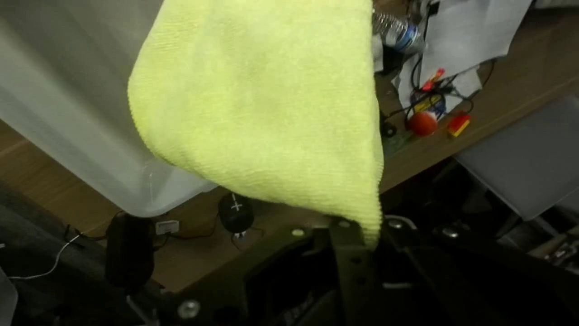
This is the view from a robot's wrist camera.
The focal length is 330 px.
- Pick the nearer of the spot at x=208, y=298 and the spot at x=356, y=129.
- The spot at x=208, y=298.
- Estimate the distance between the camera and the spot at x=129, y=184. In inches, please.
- 17.8 inches.
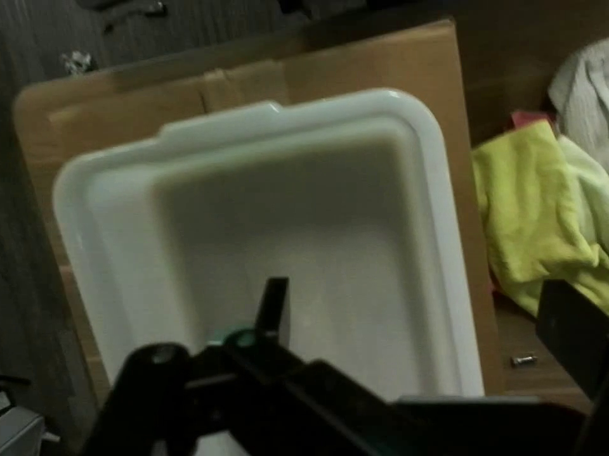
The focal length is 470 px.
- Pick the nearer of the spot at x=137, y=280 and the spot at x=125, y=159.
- The spot at x=125, y=159.
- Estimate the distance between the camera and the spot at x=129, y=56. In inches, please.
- 58.9 inches.
